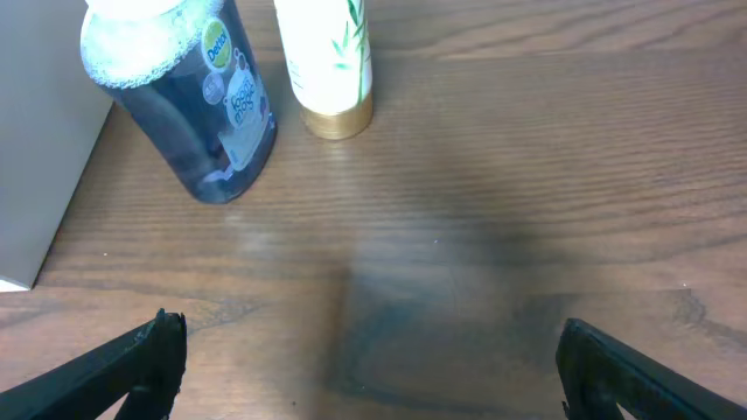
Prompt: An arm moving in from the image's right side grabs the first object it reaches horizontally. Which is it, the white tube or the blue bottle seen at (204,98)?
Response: The white tube

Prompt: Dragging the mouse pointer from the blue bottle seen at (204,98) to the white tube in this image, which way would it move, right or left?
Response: Right

